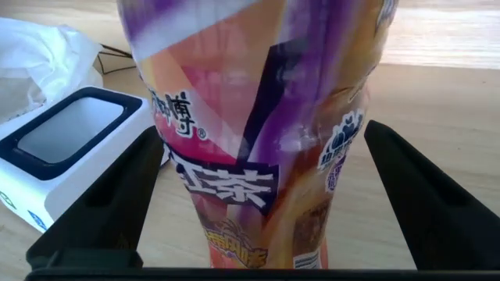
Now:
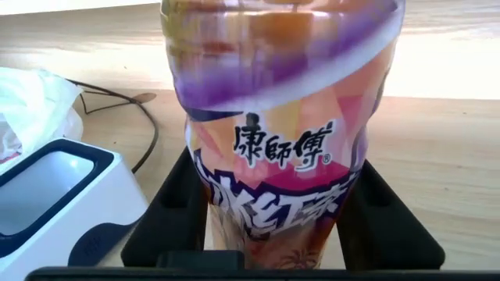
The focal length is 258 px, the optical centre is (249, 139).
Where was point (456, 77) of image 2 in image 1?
[480, 45]
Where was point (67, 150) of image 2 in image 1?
[97, 96]
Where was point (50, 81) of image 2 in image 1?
[73, 36]
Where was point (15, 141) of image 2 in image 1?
[39, 96]
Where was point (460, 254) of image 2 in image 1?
hidden
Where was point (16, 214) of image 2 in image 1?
[55, 148]
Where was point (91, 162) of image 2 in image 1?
[121, 107]
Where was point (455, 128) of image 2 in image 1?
[473, 95]
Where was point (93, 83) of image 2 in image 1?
[109, 45]
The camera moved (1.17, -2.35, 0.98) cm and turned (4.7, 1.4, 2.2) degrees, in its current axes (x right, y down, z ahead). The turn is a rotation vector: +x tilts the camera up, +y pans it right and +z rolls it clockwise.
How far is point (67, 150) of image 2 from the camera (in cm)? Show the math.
In image 1: (97, 96)
Lens distortion: small
Corrected for the turn = (97, 96) rotated by (-4.7, -1.4, -2.2) degrees = (89, 123)
Shift in y = 123 - 150 = -27 px
Pixels from centre = 123 - 139 = -16 px
Depth = (focal length · move down - pixels from centre · move ahead) / shift = (258 · (-2.35) - (-16) · 0.98) / (-27) = (-606.3 - (-15.68)) / (-27) = -590.62 / (-27) = 21.9 cm
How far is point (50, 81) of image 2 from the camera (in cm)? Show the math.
In image 1: (73, 36)
Lens distortion: small
Corrected for the turn = (73, 36) rotated by (-4.7, -1.4, -2.2) degrees = (65, 65)
Shift in y = 65 - 81 = -16 px
Pixels from centre = 65 - 139 = -74 px
Depth = (focal length · move down - pixels from centre · move ahead) / shift = (258 · (-2.35) - (-74) · 0.98) / (-16) = (-606.3 - (-72.52)) / (-16) = -533.78 / (-16) = 33.4 cm
